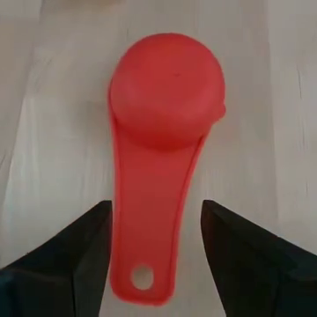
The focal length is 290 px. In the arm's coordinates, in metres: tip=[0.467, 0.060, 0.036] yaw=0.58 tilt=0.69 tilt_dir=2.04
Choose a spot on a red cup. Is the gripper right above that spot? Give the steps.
Red cup: pixel (164, 132)
Spot straight below the gripper: (143, 221)
Gap right in the image: about 0.008 m
Gap up in the image: about 0.040 m
Image right, in the arm's axes = (cos(yaw), sin(yaw)) = (cos(0.58), sin(0.58)) = (0.836, 0.548)
Image up, in the arm's axes = (-sin(yaw), cos(yaw)) = (-0.548, 0.836)
Move = gap right * image right + gap up * image up = 0.008 * (0.836, 0.548) + 0.040 * (-0.548, 0.836) = (-0.015, 0.038) m
Target = tip + move = (0.467, 0.060) + (-0.015, 0.038) = (0.452, 0.098) m
Distance to move = sqrt((-0.015)^2 + 0.038^2) = 0.041 m
Lined up (within 0.02 m)? 0.041 >= 0.02, so no
